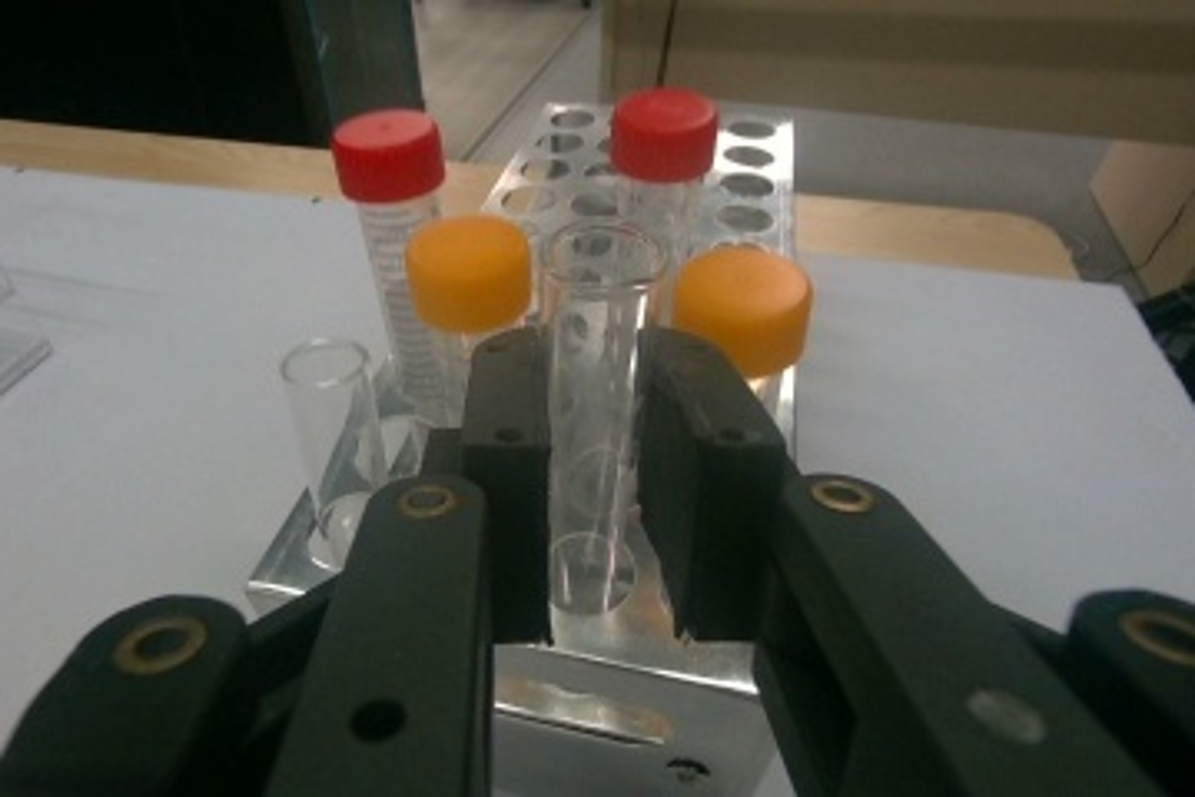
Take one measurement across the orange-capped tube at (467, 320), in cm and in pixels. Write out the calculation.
Real span ≈ 1.6 cm
Edges: (423, 320), (519, 320)
Span in pixels = 519 - 423 = 96 px
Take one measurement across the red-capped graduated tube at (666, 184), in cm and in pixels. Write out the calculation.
Real span ≈ 1.6 cm
Edges: (619, 184), (702, 184)
Span in pixels = 702 - 619 = 83 px
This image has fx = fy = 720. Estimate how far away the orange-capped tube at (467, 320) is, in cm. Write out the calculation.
Distance from the camera = focal length · real span / span in pixels = 720 · 1.6 / 96 = 12.0 cm
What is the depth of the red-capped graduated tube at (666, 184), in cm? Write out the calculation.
Distance from the camera = focal length · real span / span in pixels = 720 · 1.6 / 83 = 13.9 cm
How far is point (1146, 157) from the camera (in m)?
1.556
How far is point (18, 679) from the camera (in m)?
0.199
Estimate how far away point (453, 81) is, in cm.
244.1
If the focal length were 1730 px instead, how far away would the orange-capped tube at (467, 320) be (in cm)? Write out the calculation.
Distance from the camera = focal length · real span / span in pixels = 1730 · 1.6 / 96 = 28.8 cm
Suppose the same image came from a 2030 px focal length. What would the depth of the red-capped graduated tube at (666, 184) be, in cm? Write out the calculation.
Distance from the camera = focal length · real span / span in pixels = 2030 · 1.6 / 83 = 39.1 cm
